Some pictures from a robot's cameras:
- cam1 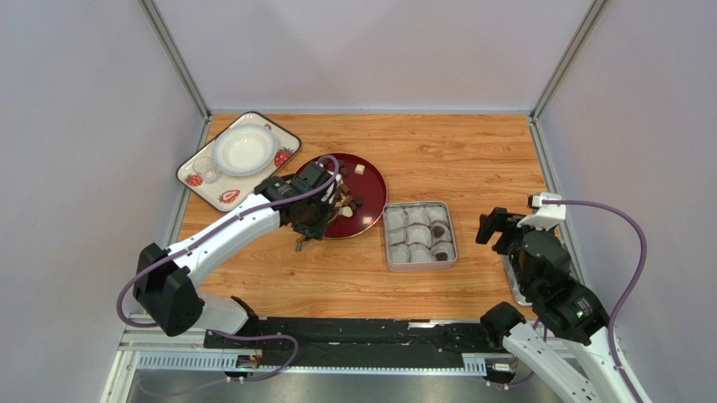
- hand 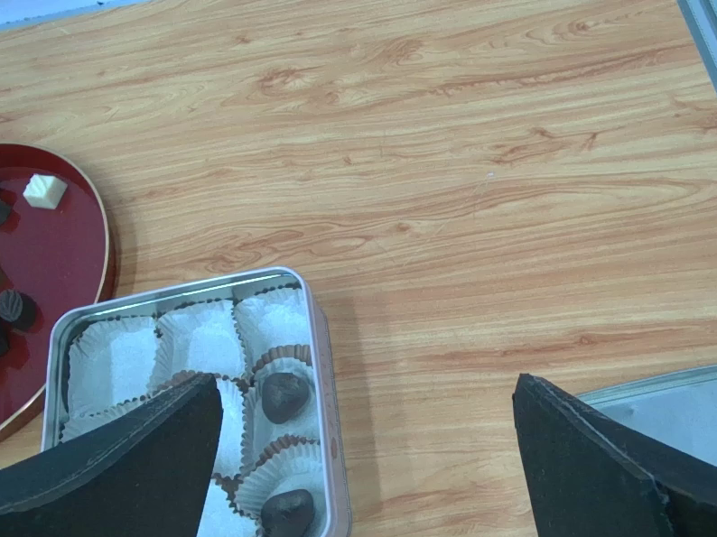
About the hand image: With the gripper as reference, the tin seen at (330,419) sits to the left.
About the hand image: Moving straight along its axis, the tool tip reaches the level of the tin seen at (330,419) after 107 millimetres.
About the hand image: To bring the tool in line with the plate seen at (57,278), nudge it left.
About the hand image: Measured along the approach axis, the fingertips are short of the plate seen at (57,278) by 253 millimetres.
